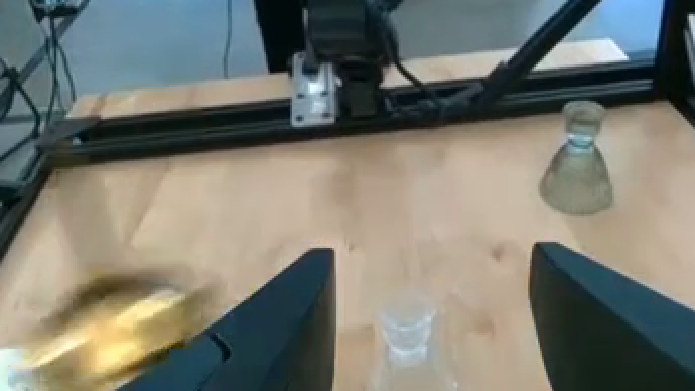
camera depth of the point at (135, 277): 24 inches
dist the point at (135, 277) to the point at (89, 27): 126 inches
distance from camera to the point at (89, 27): 135 inches
